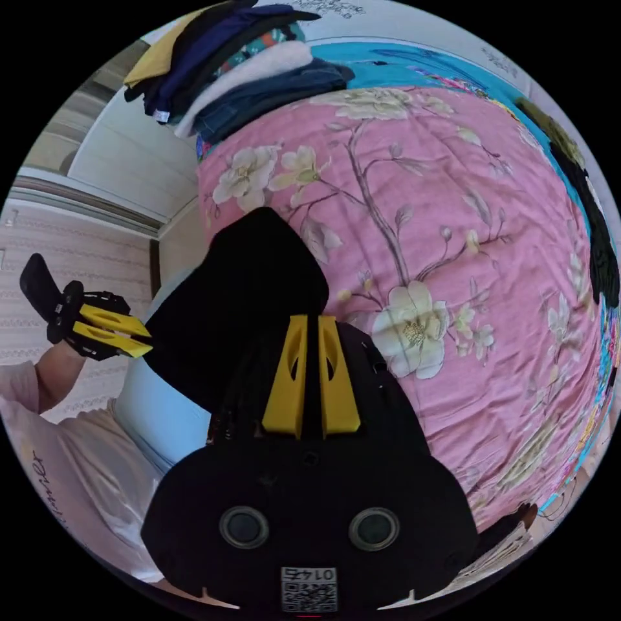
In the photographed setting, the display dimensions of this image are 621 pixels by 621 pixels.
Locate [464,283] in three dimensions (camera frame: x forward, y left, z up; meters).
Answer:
(0.157, -0.170, 0.036)

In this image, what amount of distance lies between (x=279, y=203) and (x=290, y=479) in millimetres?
268

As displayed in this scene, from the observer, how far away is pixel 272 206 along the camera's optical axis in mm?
219

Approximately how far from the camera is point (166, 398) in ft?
0.834

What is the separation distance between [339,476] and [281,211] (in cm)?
25.9

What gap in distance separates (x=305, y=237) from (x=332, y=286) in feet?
0.238

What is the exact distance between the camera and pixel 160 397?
25.0 centimetres

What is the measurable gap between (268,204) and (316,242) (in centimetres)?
9.6

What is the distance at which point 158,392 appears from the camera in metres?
0.250

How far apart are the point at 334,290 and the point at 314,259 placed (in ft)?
0.154

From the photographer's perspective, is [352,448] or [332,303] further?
[332,303]

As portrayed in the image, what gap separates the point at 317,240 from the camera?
205 millimetres

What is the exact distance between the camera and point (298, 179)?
7.69 inches

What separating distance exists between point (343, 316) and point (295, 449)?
0.154 meters

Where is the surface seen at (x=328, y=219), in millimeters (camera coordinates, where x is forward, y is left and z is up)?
(188, -19, 109)

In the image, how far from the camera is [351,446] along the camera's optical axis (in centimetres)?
4.7

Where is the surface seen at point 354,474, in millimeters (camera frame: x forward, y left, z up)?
(39, -12, -45)

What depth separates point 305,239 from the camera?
0.209m

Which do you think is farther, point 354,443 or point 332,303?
point 332,303

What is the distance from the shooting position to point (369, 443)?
0.155 feet

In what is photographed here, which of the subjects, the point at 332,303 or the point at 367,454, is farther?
the point at 332,303
